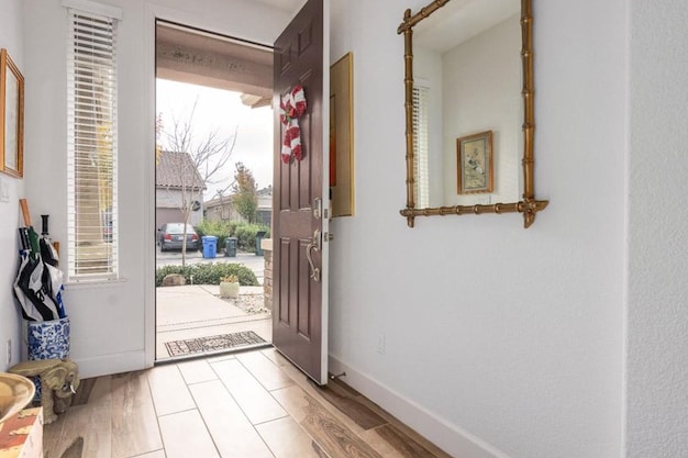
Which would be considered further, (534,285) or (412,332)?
(412,332)

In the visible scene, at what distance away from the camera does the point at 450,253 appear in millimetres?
1720

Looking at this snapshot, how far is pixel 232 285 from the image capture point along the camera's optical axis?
18.8ft

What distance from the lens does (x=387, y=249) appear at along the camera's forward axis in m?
2.15

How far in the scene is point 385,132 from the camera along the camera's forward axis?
216 cm

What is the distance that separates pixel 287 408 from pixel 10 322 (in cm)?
154

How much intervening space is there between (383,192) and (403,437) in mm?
1233

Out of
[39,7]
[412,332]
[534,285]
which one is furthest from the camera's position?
[39,7]

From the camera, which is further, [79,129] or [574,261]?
[79,129]

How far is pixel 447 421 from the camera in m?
1.74

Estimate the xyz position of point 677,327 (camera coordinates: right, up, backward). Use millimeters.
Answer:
(779, -231, -918)

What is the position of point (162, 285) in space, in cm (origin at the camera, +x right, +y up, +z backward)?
(-316, -97, -680)

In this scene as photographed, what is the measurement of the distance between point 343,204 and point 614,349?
169 cm

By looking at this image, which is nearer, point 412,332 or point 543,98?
point 543,98

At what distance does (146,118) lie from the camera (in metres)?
2.72

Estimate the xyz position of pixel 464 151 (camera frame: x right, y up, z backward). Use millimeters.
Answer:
(493, 320, -1607)

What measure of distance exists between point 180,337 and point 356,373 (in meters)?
1.92

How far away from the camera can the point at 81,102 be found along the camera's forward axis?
2.56m

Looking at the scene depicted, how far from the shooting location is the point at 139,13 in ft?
8.83

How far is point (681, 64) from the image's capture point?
35.9 inches

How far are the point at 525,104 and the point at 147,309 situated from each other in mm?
2631

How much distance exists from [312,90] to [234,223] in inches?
246

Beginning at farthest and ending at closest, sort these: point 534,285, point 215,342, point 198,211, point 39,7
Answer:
point 198,211
point 215,342
point 39,7
point 534,285
